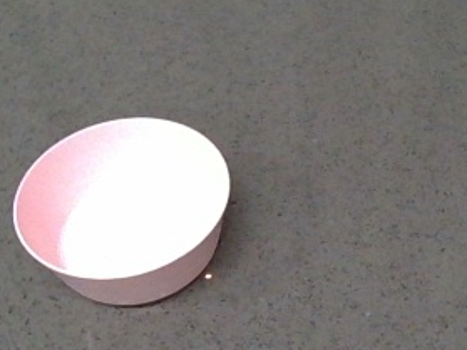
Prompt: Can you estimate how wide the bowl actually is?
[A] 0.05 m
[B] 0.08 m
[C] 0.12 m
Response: C

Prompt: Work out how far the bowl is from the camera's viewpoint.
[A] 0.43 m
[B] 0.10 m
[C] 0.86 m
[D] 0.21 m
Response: A

